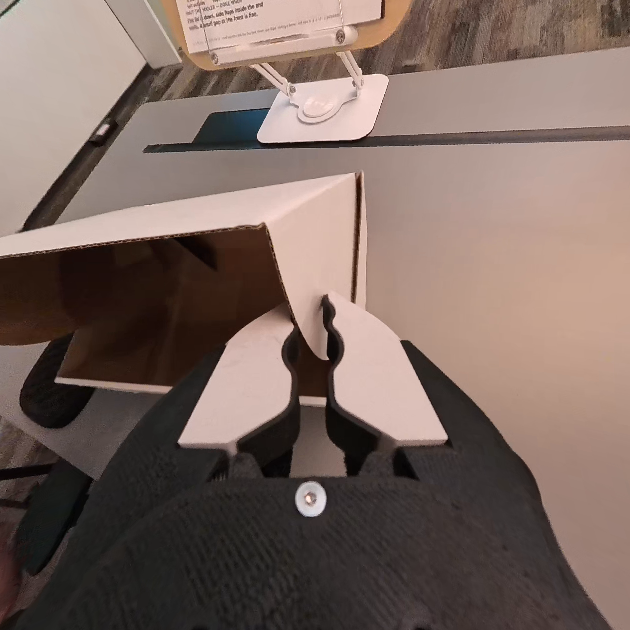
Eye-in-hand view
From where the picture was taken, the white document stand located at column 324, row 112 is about 18.7 inches away.
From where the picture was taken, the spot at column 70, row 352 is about 11.1 inches away.
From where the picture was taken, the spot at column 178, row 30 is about 15.1 inches away.
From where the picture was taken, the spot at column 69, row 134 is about 88.2 inches away.
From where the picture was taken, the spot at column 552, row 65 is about 15.3 inches away.
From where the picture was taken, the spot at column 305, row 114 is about 19.2 inches away.
